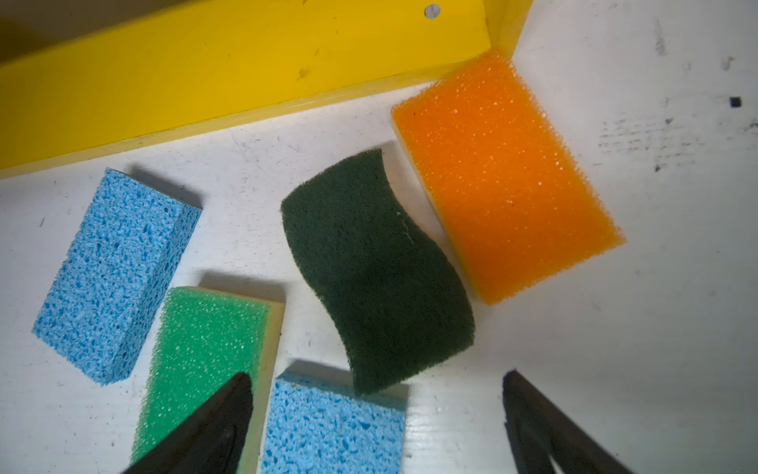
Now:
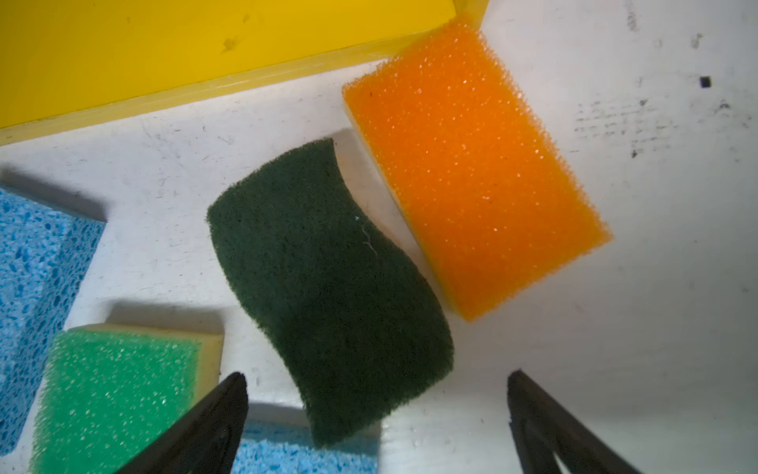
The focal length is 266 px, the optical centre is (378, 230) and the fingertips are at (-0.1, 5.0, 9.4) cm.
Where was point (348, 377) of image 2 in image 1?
[385, 340]
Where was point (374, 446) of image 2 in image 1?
[403, 405]
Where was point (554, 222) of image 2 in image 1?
[570, 225]
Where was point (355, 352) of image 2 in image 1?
[391, 320]
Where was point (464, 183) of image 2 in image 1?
[490, 188]
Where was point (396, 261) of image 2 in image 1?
[429, 250]
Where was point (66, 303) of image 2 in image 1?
[172, 269]
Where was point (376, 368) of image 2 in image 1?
[408, 335]
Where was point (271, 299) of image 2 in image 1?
[327, 273]
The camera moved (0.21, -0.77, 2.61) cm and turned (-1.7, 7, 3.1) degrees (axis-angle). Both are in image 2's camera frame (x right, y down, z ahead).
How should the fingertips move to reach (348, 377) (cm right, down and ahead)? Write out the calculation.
Same point in image 1: (385, 340)
Lens distortion: small
Corrected for the turn = (385, 340) rotated by (1.7, -7, -3.1) degrees = (358, 332)
Parallax in y = 332 - 377 = -45 px
Pixels from centre = 332 - 230 = 102 px
Depth = (focal length × move down - pixels from centre × move ahead) / parallax = (266 × (-0.77) - 102 × 2.61) / (-45) = (-204.82 - 266.22) / (-45) = -471.04 / (-45) = 10.5 cm
Right of the camera ≈ -1.2 cm
Down from the camera ≈ 5.4 cm
From the fingertips = (right, down, depth) - fingertips = (-1.2, 5.4, 10.5) - (-0.1, 5.0, 9.4) = (-1.1, 0.4, 1.1) cm
Between the fingers? maybe
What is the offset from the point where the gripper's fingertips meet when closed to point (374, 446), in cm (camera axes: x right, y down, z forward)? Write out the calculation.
Same point in image 1: (403, 405)
Lens distortion: small
Corrected for the turn = (403, 405) rotated by (1.7, -7, -3.1) degrees = (379, 392)
Parallax in y = 392 - 446 = -54 px
Pixels from centre = 392 - 230 = 162 px
Depth = (focal length × move down - pixels from centre × move ahead) / parallax = (266 × (-0.77) - 162 × 2.61) / (-54) = (-204.82 - 422.82) / (-54) = -627.64 / (-54) = 11.6 cm
Right of the camera ≈ -0.2 cm
Down from the camera ≈ 8.8 cm
From the fingertips = (right, down, depth) - fingertips = (-0.2, 8.8, 11.6) - (-0.1, 5.0, 9.4) = (-0.1, 3.8, 2.2) cm
Between the fingers? no
